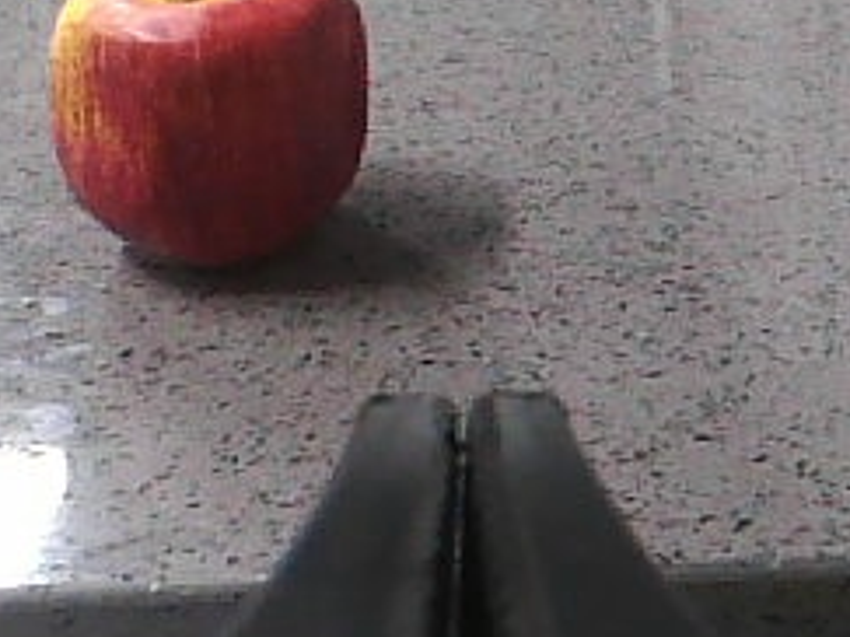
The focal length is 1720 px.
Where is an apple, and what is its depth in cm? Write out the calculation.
Location: (211, 96)
Opposite edges: (50, 103), (369, 103)
Size in the image = 369 - 50 = 319 px
Actual size ~ 6.9 cm
Depth = focal length * actual size / size in the image = 1720 * 6.9 / 319 = 37.2 cm
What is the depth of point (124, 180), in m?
0.363
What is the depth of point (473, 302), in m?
0.368
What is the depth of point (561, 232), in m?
0.395
